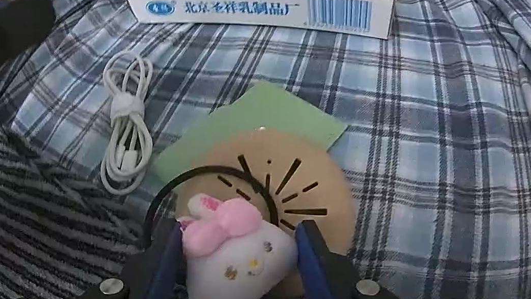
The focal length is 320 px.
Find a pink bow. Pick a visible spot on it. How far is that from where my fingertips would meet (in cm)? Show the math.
Where the fingertips would meet: at (237, 233), depth ≈ 12.9 cm
Pink bow: at (234, 219), depth ≈ 11.0 cm
Forward = object depth − fingertip depth = 11.0 − 12.9 = -1.9 cm
Right of the fingertips ≈ -0.1 cm
Down from the fingertips ≈ -1.1 cm
Distance = √(forward² + right² + down²) = √((-1.9)² + (-0.1)² + (-1.1)²) = 2.2 cm
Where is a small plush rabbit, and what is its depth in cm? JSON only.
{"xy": [237, 256], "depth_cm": 10.3}
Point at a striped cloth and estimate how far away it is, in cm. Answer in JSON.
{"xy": [490, 191], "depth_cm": 13.1}
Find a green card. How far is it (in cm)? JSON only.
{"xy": [268, 106], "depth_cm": 19.7}
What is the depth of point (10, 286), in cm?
12.2
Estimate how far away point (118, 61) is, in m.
0.27
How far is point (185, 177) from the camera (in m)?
0.15
